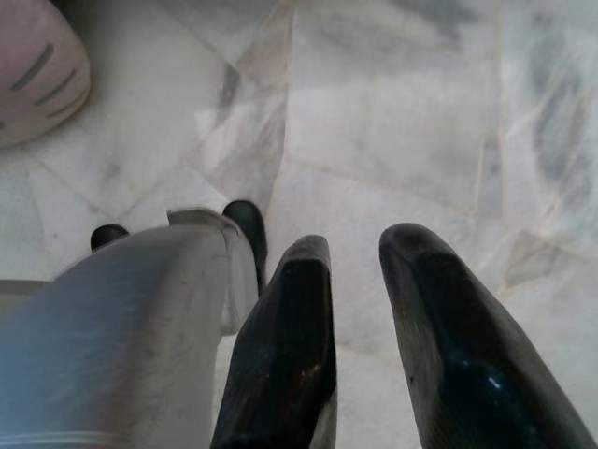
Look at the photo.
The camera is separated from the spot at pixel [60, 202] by 61.9 cm.
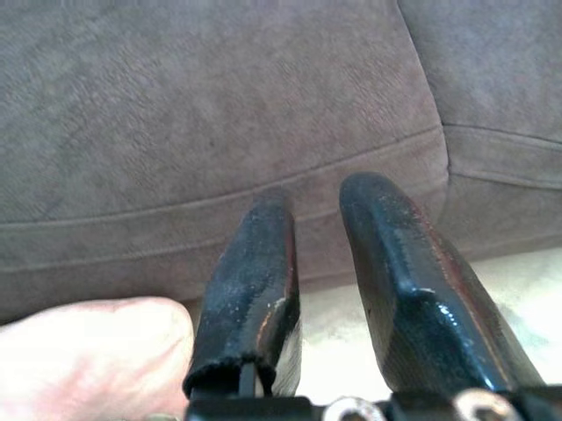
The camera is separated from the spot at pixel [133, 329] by 25.0 cm.
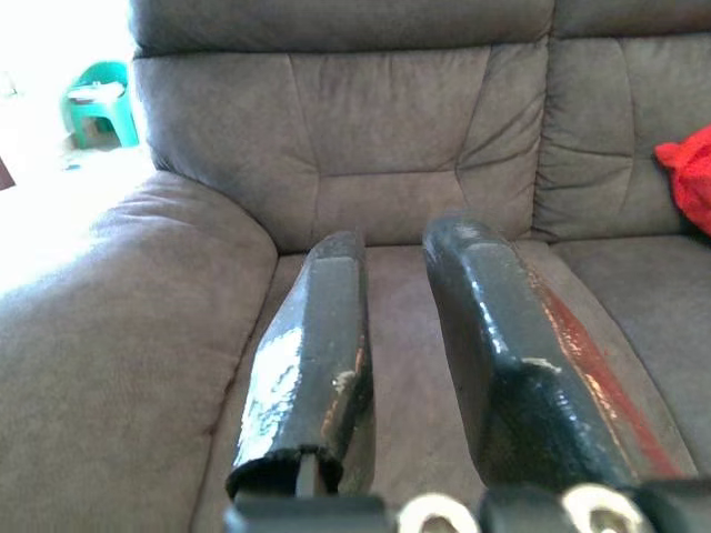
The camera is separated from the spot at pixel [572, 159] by 73.5 cm.
